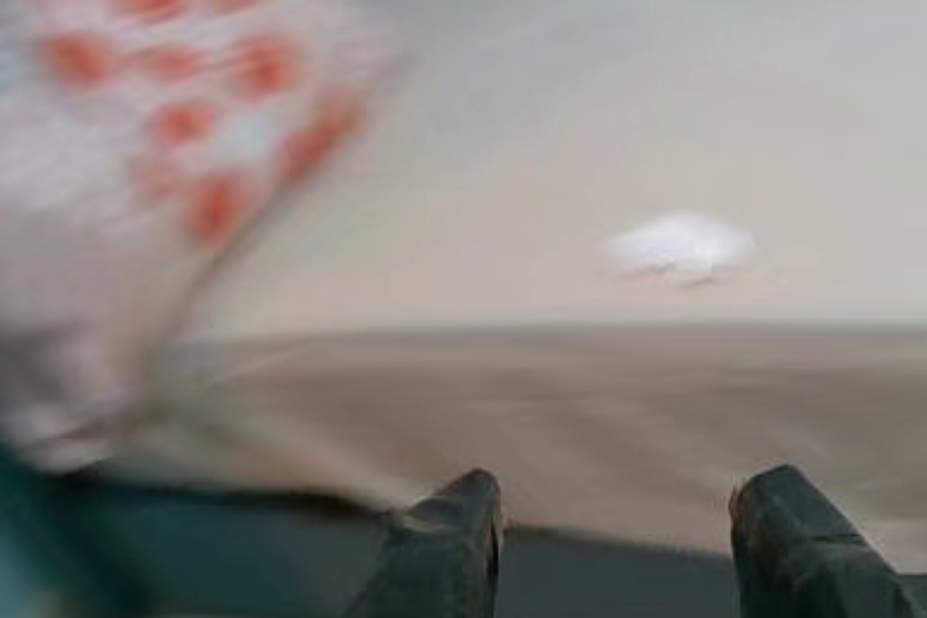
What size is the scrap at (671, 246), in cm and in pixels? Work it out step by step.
True size ≈ 11.1 cm
Endpoints: (612, 238), (747, 257)
Apparent size = √((747 − 612)² + (257 − 238)²) = 136 px
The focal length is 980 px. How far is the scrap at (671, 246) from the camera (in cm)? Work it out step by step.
Distance from the camera = focal length × true size / apparent size = 980 × 11.1 / 136 = 80.0 cm
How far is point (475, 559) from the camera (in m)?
0.09
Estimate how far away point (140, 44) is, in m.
0.88
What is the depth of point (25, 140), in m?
0.78
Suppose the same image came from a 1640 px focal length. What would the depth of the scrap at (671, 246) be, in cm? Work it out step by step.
Distance from the camera = focal length × true size / apparent size = 1640 × 11.1 / 136 = 133.9 cm
